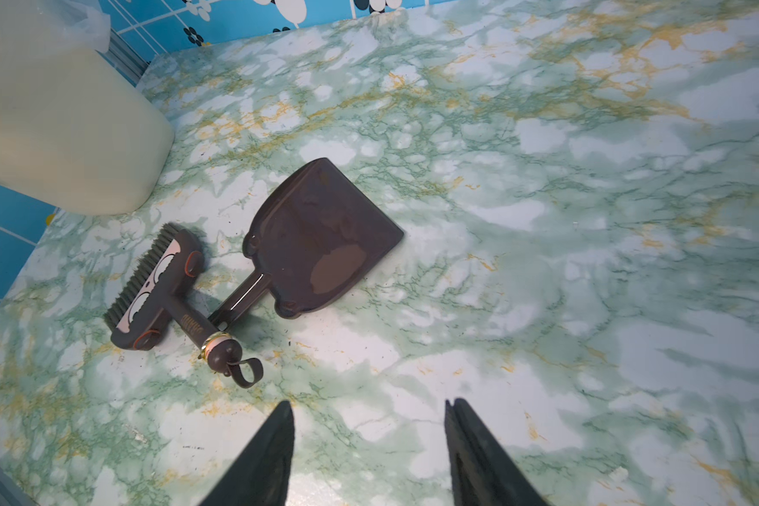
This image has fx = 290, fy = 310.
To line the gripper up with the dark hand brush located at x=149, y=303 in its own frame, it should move 0.262 m left and 0.124 m down.
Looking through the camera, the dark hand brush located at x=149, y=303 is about 0.349 m away.
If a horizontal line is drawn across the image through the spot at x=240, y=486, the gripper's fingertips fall above it.
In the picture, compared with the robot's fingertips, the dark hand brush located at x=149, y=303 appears higher.
